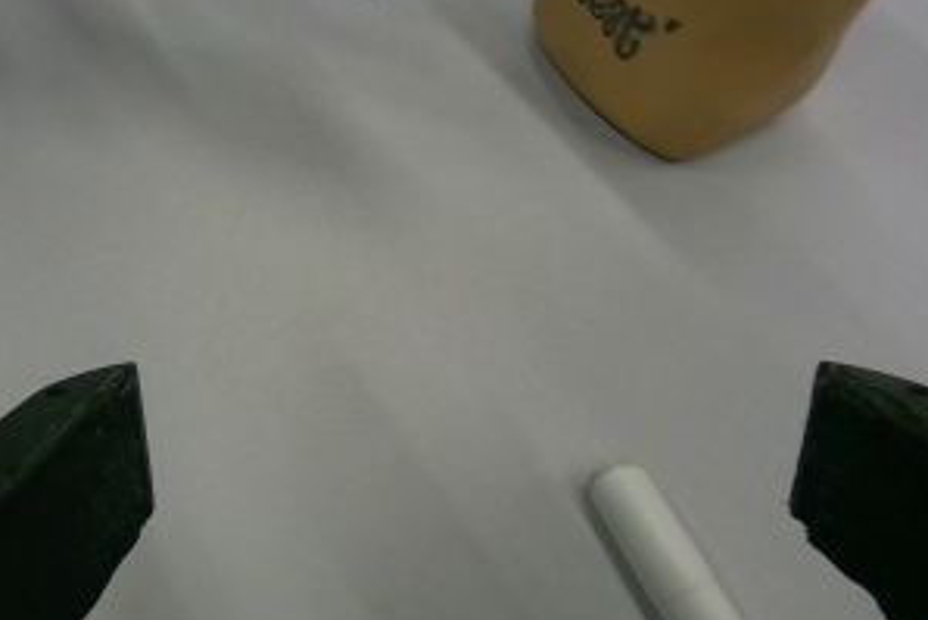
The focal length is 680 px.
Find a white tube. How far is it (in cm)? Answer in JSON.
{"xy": [696, 596], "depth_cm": 12.7}
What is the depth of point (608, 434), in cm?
15.3
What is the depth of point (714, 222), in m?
0.18
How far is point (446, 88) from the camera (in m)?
0.20
